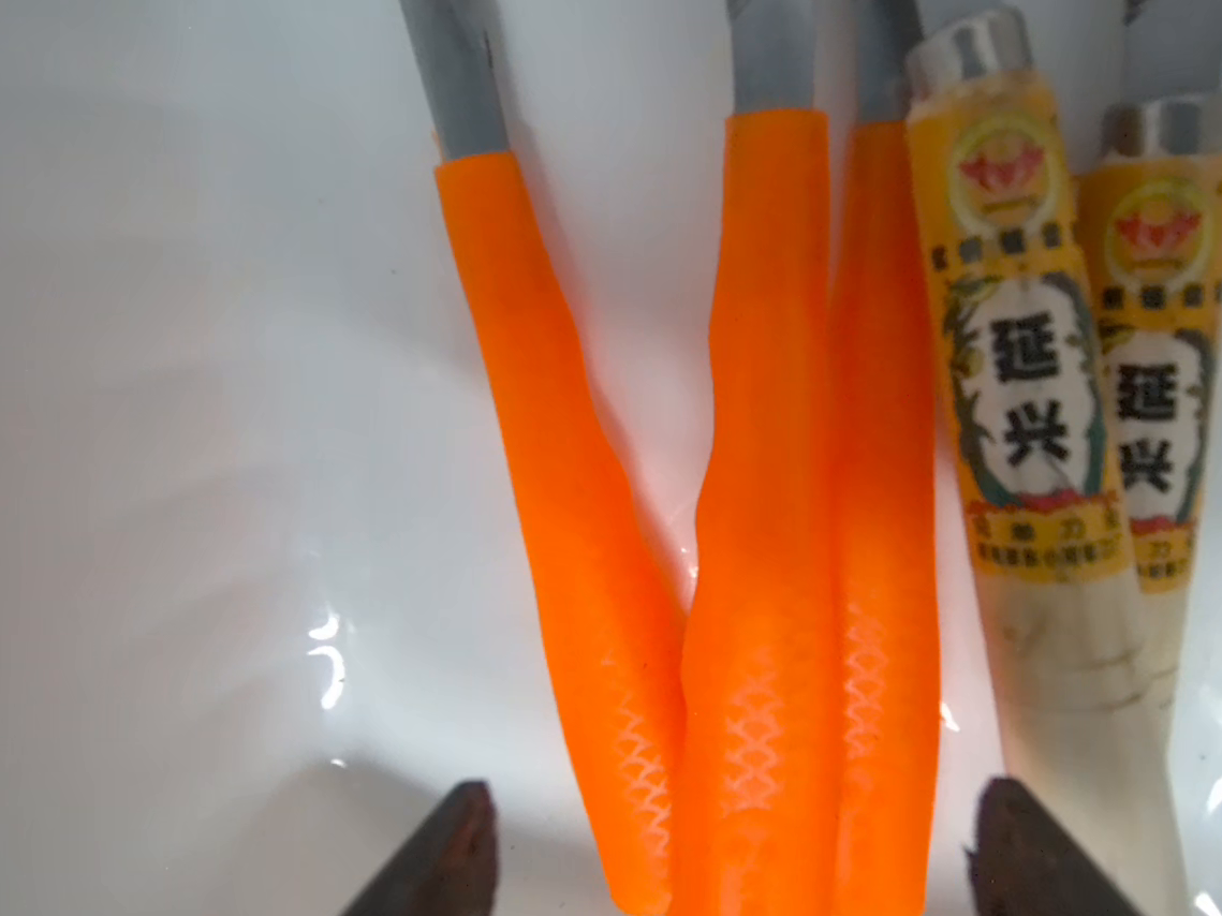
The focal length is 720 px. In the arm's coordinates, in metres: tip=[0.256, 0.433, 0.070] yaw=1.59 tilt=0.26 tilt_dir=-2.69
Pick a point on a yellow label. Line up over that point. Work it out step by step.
Yellow label: at (995, 194)
Where the gripper would land: (741, 683)
Gap right in the picture ≈ 0.034 m
Gap up in the picture ≈ 0.076 m
Picture right, in the arm's axes = (cos(yaw), sin(yaw)) = (cos(1.59), sin(1.59)) = (-0.019, 1.000)
Picture up, in the arm's axes = (-sin(yaw), cos(yaw)) = (-1.000, -0.019)
Move = gap right * picture right + gap up * picture up = 0.034 * (-0.019, 1.000) + 0.076 * (-1.000, -0.019) = (-0.077, 0.033) m
Goal = tip + move = (0.256, 0.433) + (-0.077, 0.033) = (0.179, 0.466) m
Distance to move = sqrt((-0.077)^2 + 0.033^2) = 0.084 m
Lined up already (within 0.02 m)? 0.084 >= 0.02, so no
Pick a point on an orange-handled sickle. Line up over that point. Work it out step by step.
Orange-handled sickle: at (601, 588)
Where the gripper would land: (741, 683)
Gap right in the picture ≈ -0.027 m
Gap up in the picture ≈ 0.011 m
Picture right, in the arm's axes = (cos(yaw), sin(yaw)) = (cos(1.59), sin(1.59)) = (-0.019, 1.000)
Picture up, in the arm's axes = (-sin(yaw), cos(yaw)) = (-1.000, -0.019)
Move = gap right * picture right + gap up * picture up = -0.027 * (-0.019, 1.000) + 0.011 * (-1.000, -0.019) = (-0.010, -0.027) m
Goal = tip + move = (0.256, 0.433) + (-0.010, -0.027) = (0.246, 0.406) m
Distance to move = sqrt((-0.010)^2 + (-0.027)^2) = 0.029 m
Lined up already (within 0.02 m)? 0.029 >= 0.02, so no
